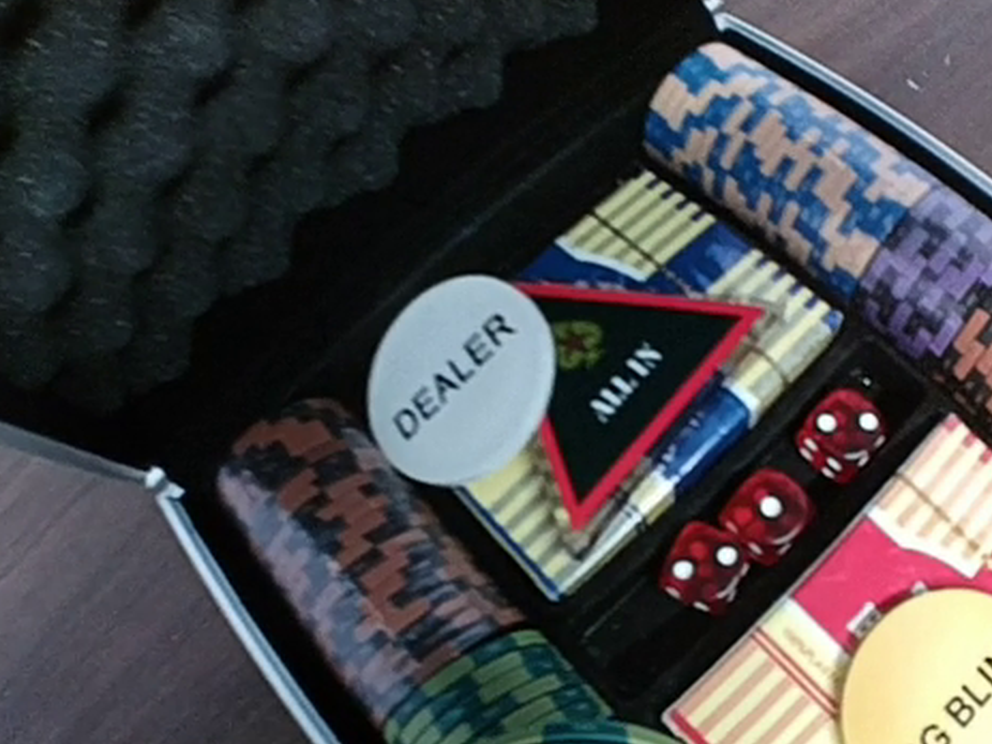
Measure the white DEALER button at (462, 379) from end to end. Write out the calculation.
Physical span ≈ 4.6 cm
Edge pixels: (387, 455), (536, 307)
Apparent span = sqrt((536 - 387)^2 + (455 - 307)^2) = 210 px
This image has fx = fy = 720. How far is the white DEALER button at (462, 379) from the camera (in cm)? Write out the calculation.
Depth = focal length * physical span / apparent span = 720 * 4.6 / 210 = 15.8 cm
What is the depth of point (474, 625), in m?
0.133
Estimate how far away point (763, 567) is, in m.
0.151
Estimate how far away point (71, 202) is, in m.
0.100
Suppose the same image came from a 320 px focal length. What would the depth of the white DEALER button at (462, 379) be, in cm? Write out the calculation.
Depth = focal length * physical span / apparent span = 320 * 4.6 / 210 = 7.0 cm
